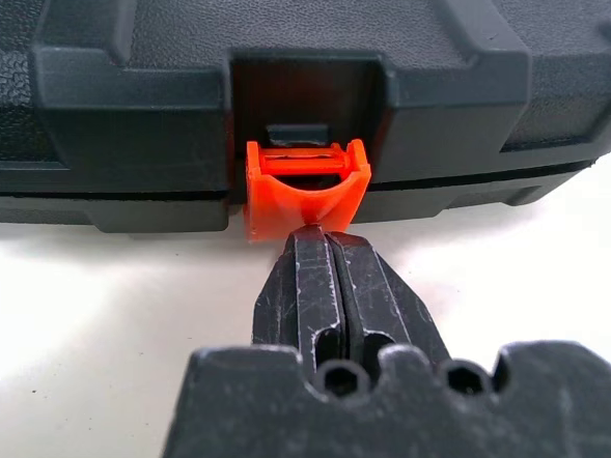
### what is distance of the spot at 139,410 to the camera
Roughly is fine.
It's roughly 4 in from the lens.

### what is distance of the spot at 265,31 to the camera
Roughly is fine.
It's roughly 4 in from the lens.

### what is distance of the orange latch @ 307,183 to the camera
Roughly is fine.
It's roughly 4 in from the lens.

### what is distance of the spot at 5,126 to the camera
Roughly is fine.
It's roughly 3 in from the lens.

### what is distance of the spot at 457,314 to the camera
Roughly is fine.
It's roughly 5 in from the lens.

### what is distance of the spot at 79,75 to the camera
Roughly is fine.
It's roughly 3 in from the lens.

